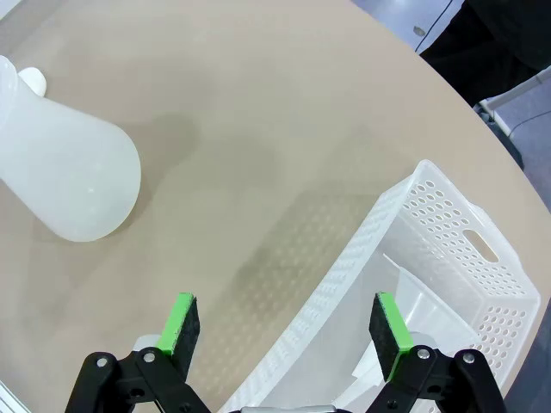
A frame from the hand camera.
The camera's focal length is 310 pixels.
> What's the distance to point <278, 337> from the camera position?
(A) 8.3 centimetres (B) 14.6 centimetres (C) 25.5 centimetres (D) 4.8 centimetres
C
> Report the depth value at point <355, 274>.
(A) 8.1 centimetres (B) 20.2 centimetres (C) 12.8 centimetres
B
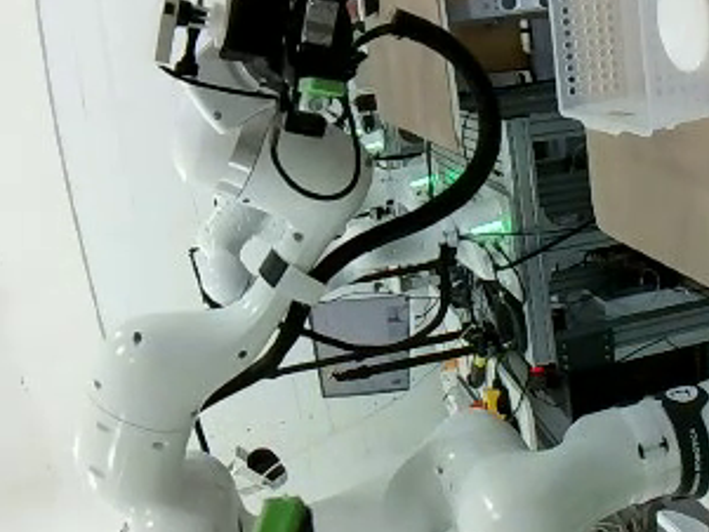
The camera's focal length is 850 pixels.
> What's the distance to point <67, 530> from the camera position?
(A) 388.9 centimetres (B) 183.1 centimetres
A
> Report the depth value at point <135, 177>.
(A) 191.3 centimetres (B) 46.0 centimetres (C) 93.9 centimetres (D) 390.0 centimetres
D
